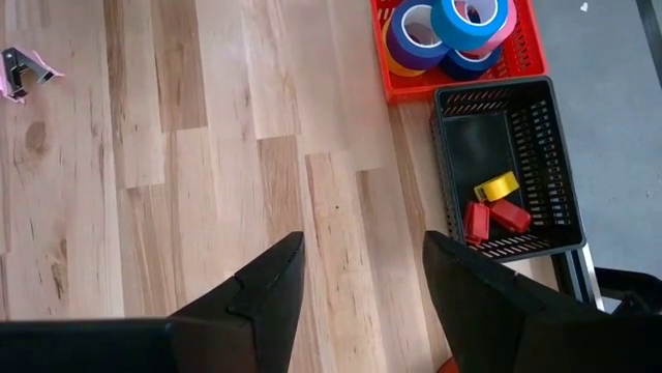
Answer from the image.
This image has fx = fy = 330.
Question: Is a leftward sweep from the image centre the one that risks meeting the black basket at [498, 133]?
Answer: No

Question: If the wrist camera were remounted upside down, on which side of the gripper would the blue roll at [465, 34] show up in its photos, right or left?
Answer: Left

